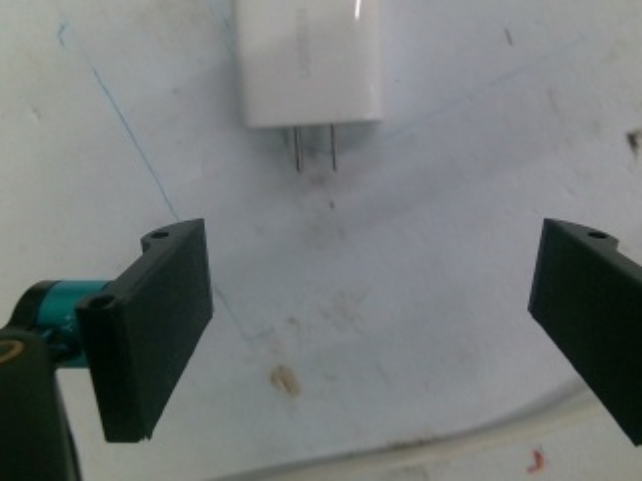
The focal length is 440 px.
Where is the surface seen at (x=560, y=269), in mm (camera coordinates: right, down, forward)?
(54, 7, 96)

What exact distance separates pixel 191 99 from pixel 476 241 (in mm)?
122

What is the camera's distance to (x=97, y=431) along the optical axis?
20.9 centimetres

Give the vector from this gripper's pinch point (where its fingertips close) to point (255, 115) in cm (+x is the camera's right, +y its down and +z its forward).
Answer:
(-3.3, -4.6, 2.3)

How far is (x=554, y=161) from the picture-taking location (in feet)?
0.510

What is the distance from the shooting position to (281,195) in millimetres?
172

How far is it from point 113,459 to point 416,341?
0.515 feet

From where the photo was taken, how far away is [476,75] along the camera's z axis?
0.153m

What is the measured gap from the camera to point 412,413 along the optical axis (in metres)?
0.184

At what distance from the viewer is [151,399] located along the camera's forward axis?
0.078 m

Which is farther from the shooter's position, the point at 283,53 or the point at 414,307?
the point at 414,307

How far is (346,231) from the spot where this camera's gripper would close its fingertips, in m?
0.059

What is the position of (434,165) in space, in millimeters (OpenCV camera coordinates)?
(42, -28, 162)

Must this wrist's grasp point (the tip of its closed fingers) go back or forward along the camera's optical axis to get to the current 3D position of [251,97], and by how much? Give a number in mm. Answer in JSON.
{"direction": "forward", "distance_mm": 21}

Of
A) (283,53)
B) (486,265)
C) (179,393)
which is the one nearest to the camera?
(283,53)

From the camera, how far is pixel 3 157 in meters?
0.184

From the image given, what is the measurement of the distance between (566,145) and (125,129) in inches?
6.60

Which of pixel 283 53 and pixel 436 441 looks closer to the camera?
pixel 283 53

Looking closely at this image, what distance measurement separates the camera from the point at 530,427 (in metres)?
0.179

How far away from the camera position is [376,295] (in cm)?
17.6

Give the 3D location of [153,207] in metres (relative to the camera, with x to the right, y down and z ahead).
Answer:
(-0.069, -0.014, 0.180)

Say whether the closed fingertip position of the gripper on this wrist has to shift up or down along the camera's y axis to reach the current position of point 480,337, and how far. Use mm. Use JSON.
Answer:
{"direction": "down", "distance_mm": 32}

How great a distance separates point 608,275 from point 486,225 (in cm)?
8.5

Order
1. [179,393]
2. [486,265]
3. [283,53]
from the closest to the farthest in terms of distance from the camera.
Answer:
[283,53], [486,265], [179,393]

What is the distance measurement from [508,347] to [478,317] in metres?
0.018

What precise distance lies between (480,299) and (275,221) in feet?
0.284

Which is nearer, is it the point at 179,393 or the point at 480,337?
the point at 480,337
